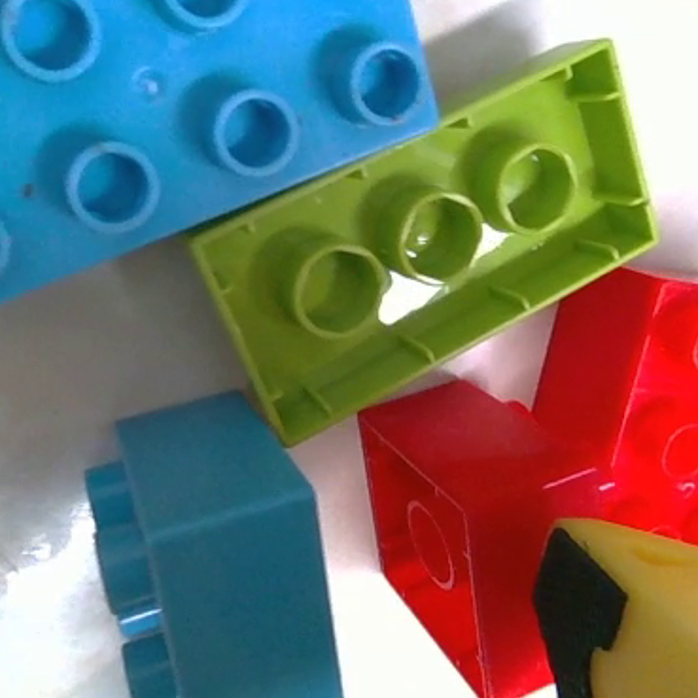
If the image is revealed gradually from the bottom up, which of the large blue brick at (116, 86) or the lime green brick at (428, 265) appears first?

The lime green brick

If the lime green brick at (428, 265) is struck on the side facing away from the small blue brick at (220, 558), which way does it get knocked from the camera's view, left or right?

Left

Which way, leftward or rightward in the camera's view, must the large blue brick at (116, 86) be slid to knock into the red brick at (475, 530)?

Rightward

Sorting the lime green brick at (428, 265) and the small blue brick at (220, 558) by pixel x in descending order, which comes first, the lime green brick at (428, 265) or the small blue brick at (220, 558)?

The lime green brick

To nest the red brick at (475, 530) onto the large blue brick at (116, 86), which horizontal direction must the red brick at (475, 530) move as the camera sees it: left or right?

Left

